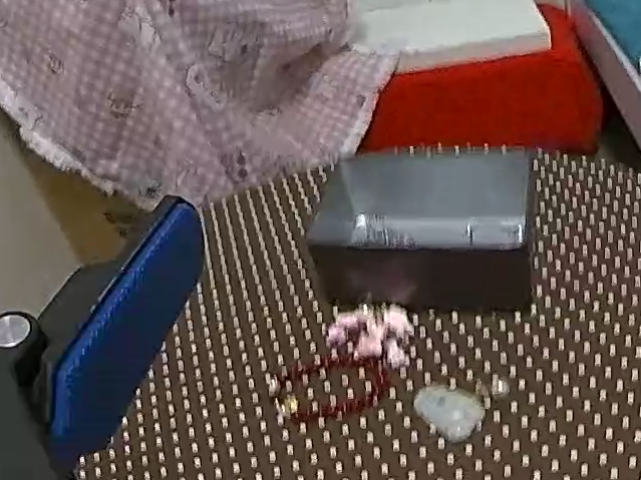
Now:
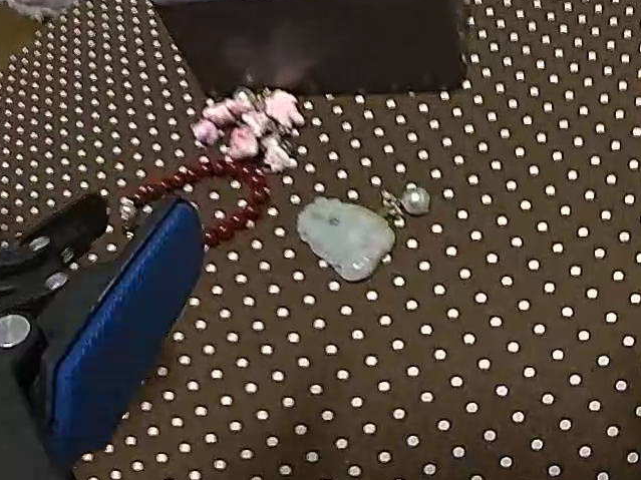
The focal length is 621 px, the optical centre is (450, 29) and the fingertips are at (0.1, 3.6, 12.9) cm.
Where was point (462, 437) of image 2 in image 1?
out of view
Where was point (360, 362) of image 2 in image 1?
out of view
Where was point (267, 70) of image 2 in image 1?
[382, 290]
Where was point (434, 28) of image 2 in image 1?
[516, 274]
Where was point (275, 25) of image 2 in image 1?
[388, 260]
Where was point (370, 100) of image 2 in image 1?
[463, 316]
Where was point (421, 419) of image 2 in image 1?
out of view
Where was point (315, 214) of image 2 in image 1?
[426, 397]
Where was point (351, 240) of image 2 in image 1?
[454, 416]
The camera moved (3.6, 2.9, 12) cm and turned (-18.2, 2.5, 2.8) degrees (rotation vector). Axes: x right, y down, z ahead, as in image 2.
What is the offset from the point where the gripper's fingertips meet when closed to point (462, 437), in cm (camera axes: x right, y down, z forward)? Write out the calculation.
Match in image 1: out of view, so can't triangulate
Depth ≈ 17.7 cm
Right of the camera ≈ 0.4 cm
Down from the camera ≈ 13.9 cm
Offset = (right, down, depth) - fingertips = (0.4, 13.9, 17.7) - (0.1, 3.6, 12.9) = (0.3, 10.3, 4.8) cm
Would closing now pinch that exact spot? no
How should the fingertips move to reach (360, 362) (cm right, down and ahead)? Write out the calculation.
Match in image 1: out of view, so can't triangulate
Depth ≈ 20.2 cm
Right of the camera ≈ -3.3 cm
Down from the camera ≈ 12.2 cm
Offset = (right, down, depth) - fingertips = (-3.3, 12.2, 20.2) - (0.1, 3.6, 12.9) = (-3.4, 8.6, 7.3) cm
Would closing now pinch that exact spot? no
